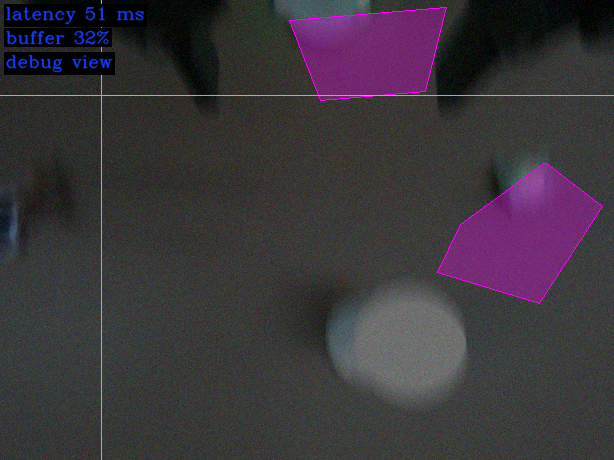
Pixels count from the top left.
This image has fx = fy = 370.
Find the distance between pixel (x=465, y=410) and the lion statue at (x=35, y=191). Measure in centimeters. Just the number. 76.1
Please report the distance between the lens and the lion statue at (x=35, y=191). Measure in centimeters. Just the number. 56.9
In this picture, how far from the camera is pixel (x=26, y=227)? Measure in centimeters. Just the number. 60.9
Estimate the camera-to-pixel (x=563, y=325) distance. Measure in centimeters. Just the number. 63.1
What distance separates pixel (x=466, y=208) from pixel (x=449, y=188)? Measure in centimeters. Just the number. 4.7
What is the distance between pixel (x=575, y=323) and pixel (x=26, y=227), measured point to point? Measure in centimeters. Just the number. 94.0
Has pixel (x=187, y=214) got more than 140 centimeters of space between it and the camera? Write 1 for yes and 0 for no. 0
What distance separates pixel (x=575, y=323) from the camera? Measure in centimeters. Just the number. 63.3
